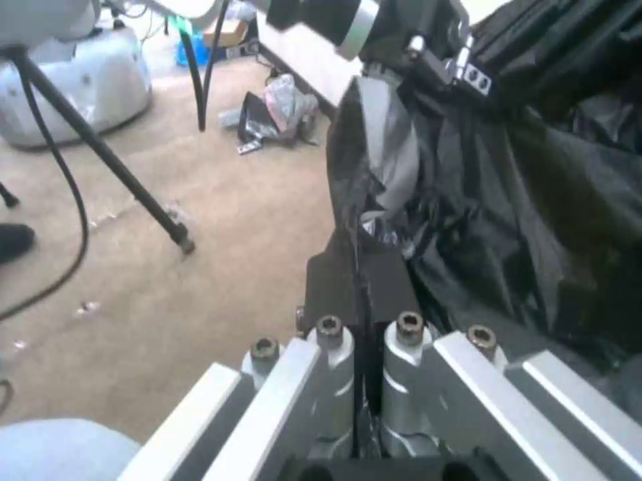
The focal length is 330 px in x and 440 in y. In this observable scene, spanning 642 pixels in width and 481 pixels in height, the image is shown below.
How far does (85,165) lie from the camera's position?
1071mm

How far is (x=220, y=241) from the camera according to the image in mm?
820

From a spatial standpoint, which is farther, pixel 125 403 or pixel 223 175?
pixel 223 175

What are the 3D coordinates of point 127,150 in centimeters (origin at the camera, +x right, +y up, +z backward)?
(-68.6, 23.6, -113.7)

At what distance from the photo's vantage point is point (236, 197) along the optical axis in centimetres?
93.7

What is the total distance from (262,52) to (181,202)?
3.553 ft

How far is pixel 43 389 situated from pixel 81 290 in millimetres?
193

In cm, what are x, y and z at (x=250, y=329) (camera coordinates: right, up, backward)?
(-14.4, -13.5, -65.1)

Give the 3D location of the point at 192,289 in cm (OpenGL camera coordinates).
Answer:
(-28.8, -8.2, -71.9)

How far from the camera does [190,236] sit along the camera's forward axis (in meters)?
0.83

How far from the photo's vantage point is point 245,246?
804 mm

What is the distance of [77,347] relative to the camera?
634mm

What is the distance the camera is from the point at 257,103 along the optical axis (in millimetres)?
1137

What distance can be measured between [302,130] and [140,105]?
26.99 inches

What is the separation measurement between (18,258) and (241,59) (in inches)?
48.76

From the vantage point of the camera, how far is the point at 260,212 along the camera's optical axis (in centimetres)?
89.3

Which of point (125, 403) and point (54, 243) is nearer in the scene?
point (125, 403)

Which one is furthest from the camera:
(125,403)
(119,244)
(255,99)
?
(255,99)

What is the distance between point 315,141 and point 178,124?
0.55m

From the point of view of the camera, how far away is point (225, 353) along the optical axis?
0.62m

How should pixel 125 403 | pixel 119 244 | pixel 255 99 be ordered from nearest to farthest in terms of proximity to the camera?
pixel 125 403
pixel 119 244
pixel 255 99

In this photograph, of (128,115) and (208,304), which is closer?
(208,304)

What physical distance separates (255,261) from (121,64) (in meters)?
0.90
